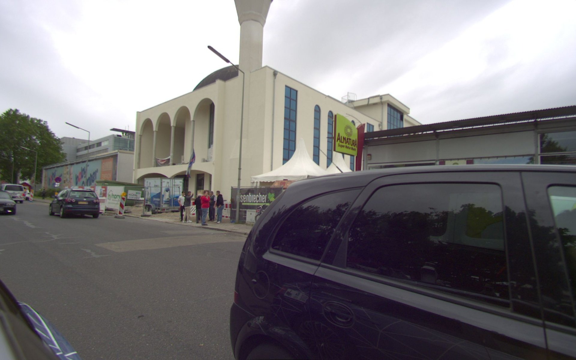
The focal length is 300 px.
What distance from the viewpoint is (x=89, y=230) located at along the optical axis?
10948mm

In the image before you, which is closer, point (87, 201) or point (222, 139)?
point (87, 201)

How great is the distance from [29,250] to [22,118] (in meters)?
91.7

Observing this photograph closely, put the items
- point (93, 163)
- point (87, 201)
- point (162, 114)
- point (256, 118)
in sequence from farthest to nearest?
point (93, 163) → point (162, 114) → point (256, 118) → point (87, 201)

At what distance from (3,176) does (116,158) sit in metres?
62.3

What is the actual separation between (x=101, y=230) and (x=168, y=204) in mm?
10599

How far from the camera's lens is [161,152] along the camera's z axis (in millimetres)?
41152

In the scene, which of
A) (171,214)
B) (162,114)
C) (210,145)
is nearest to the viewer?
(171,214)

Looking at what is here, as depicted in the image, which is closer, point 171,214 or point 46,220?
point 46,220

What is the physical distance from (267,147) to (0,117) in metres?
91.3

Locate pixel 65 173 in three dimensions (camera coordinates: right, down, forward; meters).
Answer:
(-44.69, -1.17, 61.42)

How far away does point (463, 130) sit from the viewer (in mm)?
13871

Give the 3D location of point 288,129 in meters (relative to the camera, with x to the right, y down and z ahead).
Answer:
(0.40, -4.19, 25.92)

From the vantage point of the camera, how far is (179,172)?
31418 mm

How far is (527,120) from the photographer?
12282 millimetres

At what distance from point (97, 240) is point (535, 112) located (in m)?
15.9

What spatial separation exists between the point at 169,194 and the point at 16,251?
581 inches

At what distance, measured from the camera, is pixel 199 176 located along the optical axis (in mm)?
34699

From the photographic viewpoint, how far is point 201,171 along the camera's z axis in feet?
104

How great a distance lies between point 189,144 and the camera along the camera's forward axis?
33.7 metres

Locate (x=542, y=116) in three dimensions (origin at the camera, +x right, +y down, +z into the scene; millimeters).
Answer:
(10313, -2415, 11916)

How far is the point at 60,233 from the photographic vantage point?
10.0 metres

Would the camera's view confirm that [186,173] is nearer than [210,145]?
Yes
